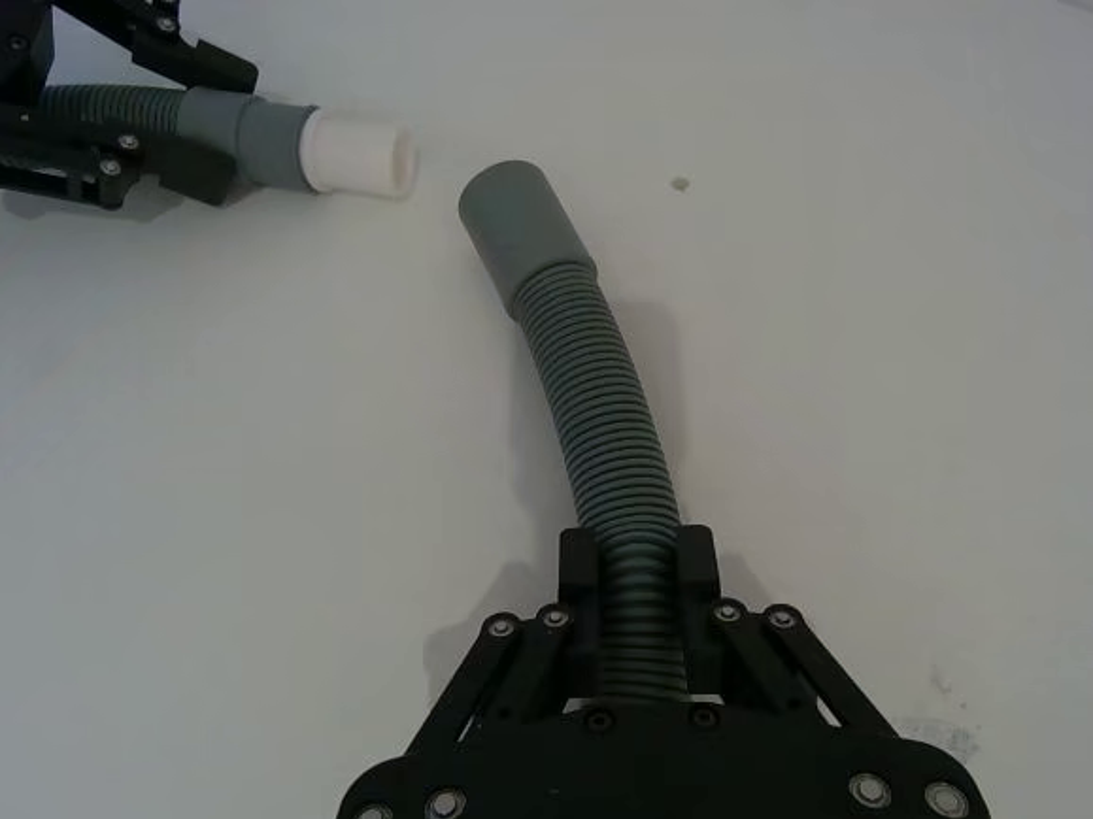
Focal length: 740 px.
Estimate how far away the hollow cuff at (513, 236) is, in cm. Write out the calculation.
Actual size ≈ 2.5 cm
Endpoints: (479, 255), (562, 211)
Size in pixels = √((562 - 479)² + (255 - 211)²) = 94 px
Depth = focal length × actual size / size in pixels = 740 × 2.5 / 94 = 19.7 cm
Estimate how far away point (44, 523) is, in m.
0.188
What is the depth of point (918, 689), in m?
0.168
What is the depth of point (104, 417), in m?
0.199
